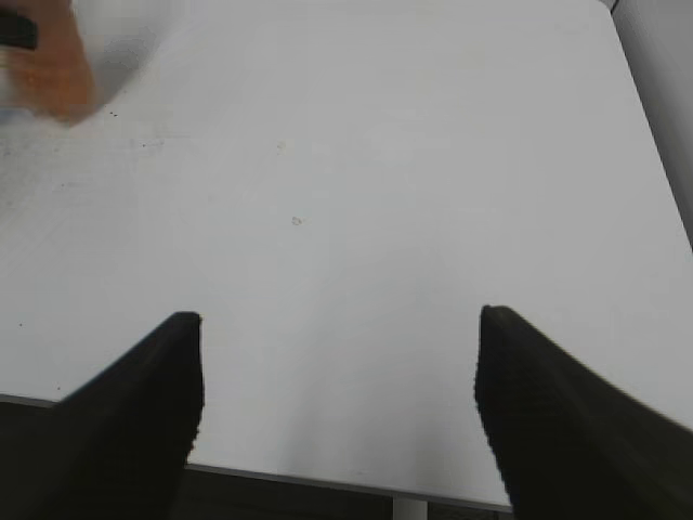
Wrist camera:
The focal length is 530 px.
### Depth estimate for the bottle @ (49, 60), please. Measure in inches. Just the number.
16.8

### Compare the spot at pixel (40, 55) with the spot at pixel (373, 408): which one is closer to the camera?
spot at pixel (373, 408)

### Estimate depth: the spot at pixel (396, 316). Measure in inches. Just the number.
14.9

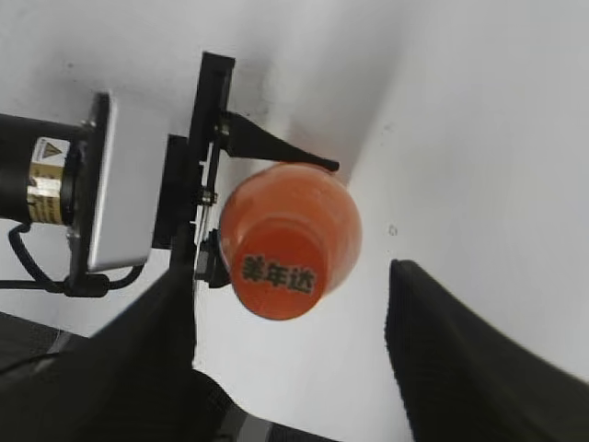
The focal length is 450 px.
### Depth estimate for the cap @ (277, 271), please. Measure in inches. Just the number.
4.8

### Compare the spot at pixel (252, 147) with the spot at pixel (294, 358): which one is closer to the camera?
spot at pixel (252, 147)

### Estimate depth: the spot at pixel (186, 40). Measure in inches. Just the number.
14.5

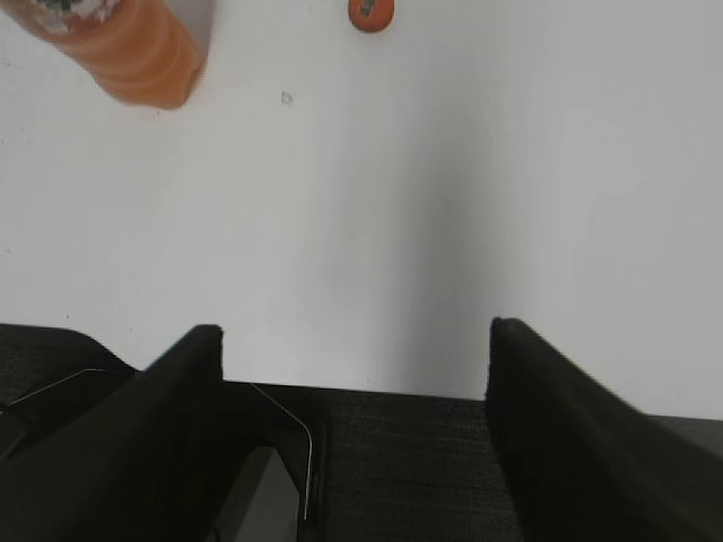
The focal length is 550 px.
### Depth estimate for the spot at pixel (472, 246), please. Measure in inches. Just the number.
13.8

### Compare the spot at pixel (232, 125) with the spot at pixel (190, 424): which one is closer to the camera?
spot at pixel (190, 424)

### Estimate depth: the spot at pixel (58, 500). Measure in inches. Just the number.
2.4

